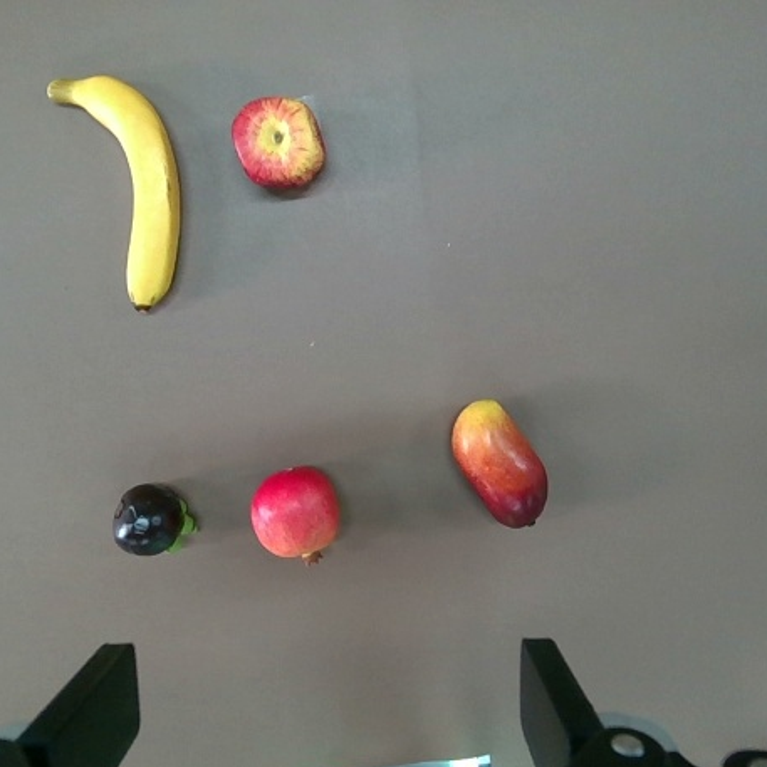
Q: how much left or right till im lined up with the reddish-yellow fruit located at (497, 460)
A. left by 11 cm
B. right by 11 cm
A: B
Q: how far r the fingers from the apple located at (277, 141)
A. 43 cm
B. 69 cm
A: A
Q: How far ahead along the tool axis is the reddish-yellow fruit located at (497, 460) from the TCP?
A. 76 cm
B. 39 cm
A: B
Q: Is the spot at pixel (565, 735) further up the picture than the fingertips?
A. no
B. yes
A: A
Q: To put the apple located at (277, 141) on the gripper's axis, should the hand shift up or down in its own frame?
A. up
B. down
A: A
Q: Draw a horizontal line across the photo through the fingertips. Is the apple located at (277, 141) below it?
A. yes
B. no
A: B
